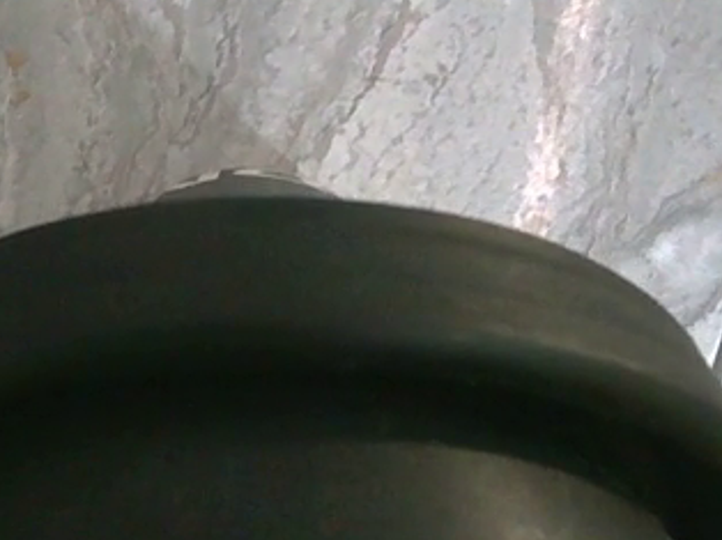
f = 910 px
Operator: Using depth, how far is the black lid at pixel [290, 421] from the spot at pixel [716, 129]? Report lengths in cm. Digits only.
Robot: 18.0
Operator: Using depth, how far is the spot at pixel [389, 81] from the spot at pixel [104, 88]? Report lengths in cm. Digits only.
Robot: 6.1
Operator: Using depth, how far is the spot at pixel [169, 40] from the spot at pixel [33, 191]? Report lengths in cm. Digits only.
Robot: 4.4
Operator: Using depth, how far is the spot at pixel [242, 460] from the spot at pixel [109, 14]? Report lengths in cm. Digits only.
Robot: 15.3
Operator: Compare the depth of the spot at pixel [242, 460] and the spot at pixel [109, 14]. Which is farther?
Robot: spot at pixel [109, 14]
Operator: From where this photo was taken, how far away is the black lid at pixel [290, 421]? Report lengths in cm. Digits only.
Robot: 5.4
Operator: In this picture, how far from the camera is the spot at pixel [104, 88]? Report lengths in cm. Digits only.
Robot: 18.7
